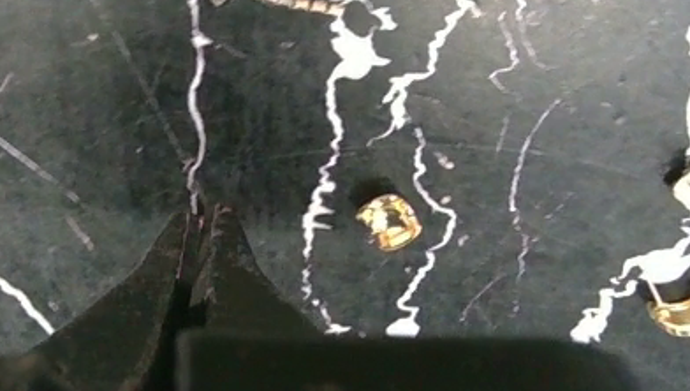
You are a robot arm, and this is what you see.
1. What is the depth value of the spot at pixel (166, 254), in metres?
0.115 metres from the camera.
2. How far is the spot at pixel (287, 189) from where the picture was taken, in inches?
Depth: 6.3 inches.
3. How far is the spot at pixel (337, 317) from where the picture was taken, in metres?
Looks like 0.179 metres.
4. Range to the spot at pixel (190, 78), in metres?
Around 0.144 metres.
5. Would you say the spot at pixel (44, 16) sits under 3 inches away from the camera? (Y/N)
N
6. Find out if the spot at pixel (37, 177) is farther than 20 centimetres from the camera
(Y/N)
N
